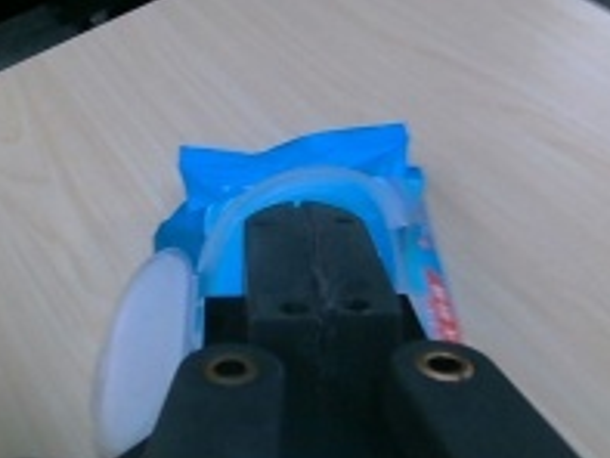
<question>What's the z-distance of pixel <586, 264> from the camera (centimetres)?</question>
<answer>32.2 centimetres</answer>
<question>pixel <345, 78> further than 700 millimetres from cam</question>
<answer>Nope</answer>
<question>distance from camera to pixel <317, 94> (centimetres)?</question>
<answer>39.9 centimetres</answer>
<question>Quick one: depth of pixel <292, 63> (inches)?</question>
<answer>16.4 inches</answer>
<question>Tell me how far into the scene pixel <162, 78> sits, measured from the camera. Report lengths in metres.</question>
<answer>0.413 metres</answer>
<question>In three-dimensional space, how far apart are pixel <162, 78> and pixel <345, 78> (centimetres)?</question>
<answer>11.3 centimetres</answer>
